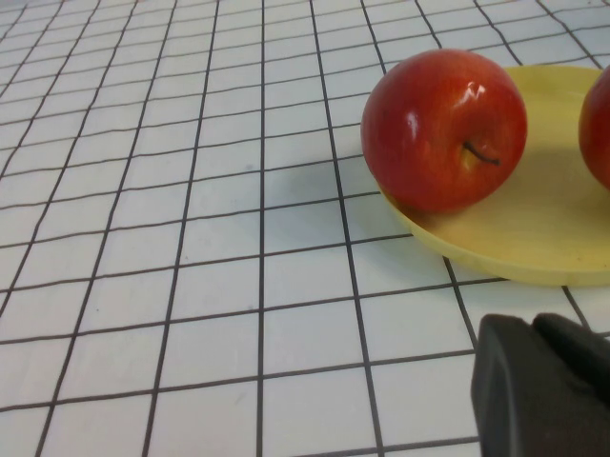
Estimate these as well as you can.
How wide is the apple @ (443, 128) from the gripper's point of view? It measures about 7.9 centimeters.
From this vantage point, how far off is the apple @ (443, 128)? Close to 26.6 centimeters.
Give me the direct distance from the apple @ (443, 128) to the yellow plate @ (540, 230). Around 8.1 centimeters.
